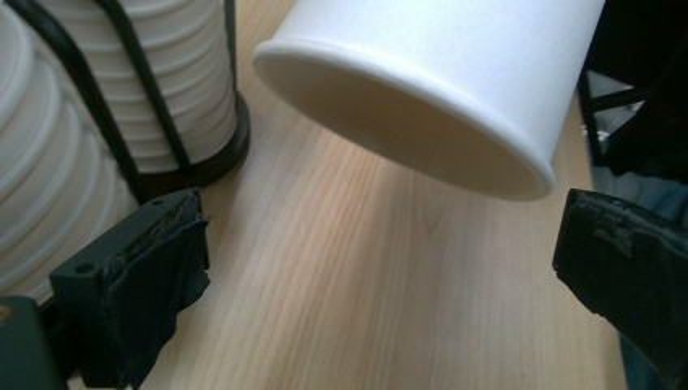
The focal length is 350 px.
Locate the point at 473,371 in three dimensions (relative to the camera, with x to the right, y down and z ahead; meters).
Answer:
(0.071, 0.096, 0.189)

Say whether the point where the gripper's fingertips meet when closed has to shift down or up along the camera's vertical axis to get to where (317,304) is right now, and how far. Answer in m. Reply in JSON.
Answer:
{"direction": "down", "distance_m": 0.054}

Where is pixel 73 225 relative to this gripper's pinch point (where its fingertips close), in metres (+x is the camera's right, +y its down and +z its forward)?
(-0.097, 0.003, 0.000)

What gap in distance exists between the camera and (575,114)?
0.327 metres

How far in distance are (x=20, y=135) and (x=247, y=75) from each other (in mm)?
211

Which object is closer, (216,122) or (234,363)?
(234,363)

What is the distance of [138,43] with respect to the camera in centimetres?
13.4

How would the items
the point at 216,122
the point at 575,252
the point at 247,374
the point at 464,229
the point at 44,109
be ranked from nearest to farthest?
the point at 575,252 < the point at 44,109 < the point at 247,374 < the point at 216,122 < the point at 464,229

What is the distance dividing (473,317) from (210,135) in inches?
7.33

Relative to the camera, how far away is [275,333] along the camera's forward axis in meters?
0.182

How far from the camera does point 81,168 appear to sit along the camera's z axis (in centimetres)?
11.4

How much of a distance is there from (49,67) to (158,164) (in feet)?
0.335

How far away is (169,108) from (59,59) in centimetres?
6.4

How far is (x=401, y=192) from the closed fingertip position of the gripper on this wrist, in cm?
13.6

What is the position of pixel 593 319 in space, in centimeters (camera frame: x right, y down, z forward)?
(15.7, 7.8, 21.7)

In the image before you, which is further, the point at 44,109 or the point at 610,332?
the point at 610,332

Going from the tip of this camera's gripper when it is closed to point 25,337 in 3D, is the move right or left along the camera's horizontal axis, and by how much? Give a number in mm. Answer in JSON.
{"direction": "left", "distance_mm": 55}

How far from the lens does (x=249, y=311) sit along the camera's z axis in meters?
0.186

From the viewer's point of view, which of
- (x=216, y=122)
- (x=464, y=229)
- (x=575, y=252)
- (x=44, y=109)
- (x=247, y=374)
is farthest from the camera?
(x=464, y=229)

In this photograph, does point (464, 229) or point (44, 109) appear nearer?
point (44, 109)

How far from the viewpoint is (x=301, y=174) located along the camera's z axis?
0.238 meters

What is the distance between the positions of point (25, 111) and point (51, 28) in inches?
1.24

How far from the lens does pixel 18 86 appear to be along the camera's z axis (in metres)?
0.084

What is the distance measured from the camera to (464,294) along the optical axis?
0.694ft

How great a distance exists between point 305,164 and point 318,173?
0.011m

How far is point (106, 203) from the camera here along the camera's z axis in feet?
0.426

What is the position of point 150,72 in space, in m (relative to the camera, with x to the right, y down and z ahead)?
(-0.080, -0.051, 0.145)
